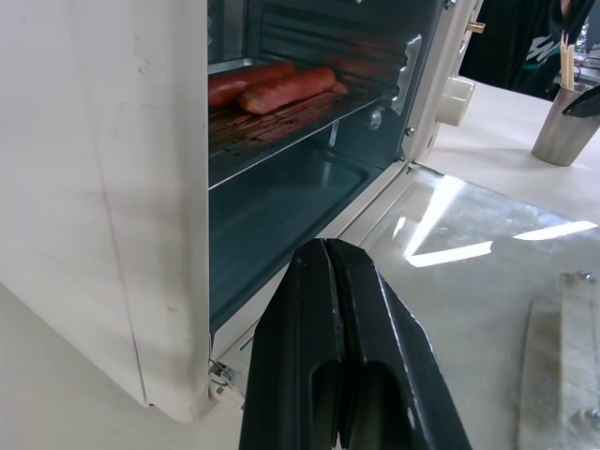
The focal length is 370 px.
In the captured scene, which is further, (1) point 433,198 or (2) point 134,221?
(1) point 433,198

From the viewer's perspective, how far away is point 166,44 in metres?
0.063

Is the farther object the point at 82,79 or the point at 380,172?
the point at 380,172

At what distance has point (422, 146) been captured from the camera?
13.31 inches

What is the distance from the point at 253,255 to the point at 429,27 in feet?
0.693

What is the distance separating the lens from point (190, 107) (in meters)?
0.070

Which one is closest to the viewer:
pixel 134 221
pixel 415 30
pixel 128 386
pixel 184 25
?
pixel 184 25

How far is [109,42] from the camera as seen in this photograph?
0.220 ft

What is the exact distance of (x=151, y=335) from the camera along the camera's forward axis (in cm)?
11.3

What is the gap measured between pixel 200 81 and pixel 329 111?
0.731ft

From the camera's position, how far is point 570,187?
386 millimetres

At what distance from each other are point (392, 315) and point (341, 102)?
26.3 centimetres

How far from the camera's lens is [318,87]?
0.295 m

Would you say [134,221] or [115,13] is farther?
[134,221]

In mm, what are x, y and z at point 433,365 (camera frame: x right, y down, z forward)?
(22, 23, 61)

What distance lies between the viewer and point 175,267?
9.1cm

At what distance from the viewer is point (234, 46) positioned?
369mm

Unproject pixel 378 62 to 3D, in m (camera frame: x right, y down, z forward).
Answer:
(0.065, -0.136, 0.306)

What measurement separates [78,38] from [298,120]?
19.4 centimetres

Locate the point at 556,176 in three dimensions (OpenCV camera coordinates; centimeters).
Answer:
(28.8, -5.5, 40.9)

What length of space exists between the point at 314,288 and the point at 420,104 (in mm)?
273

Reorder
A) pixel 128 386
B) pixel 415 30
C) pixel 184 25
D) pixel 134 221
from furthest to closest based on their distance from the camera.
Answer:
pixel 415 30 > pixel 128 386 > pixel 134 221 > pixel 184 25

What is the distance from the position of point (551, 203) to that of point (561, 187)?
0.061 metres
